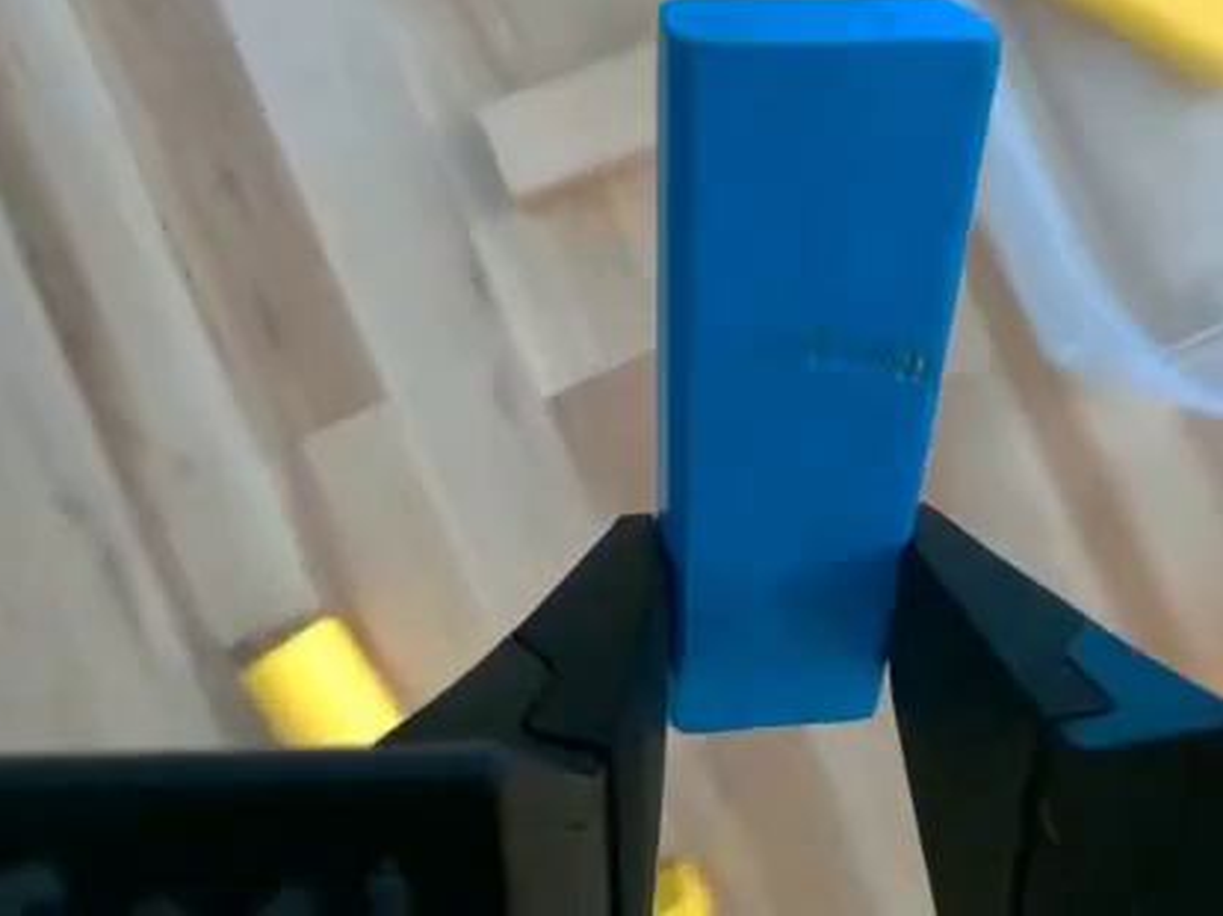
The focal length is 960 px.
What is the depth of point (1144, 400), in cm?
30.0
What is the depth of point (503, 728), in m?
0.061
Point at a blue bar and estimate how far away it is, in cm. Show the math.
Location: (822, 341)
Opposite edges: (659, 363), (943, 366)
Span in the image = sqrt((943 - 659)**2 + (366 - 363)**2) = 284 px
Physical span ~ 2.5 cm
Depth = focal length * physical span / span in the image = 960 * 2.5 / 284 = 8.5 cm
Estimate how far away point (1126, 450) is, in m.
0.299
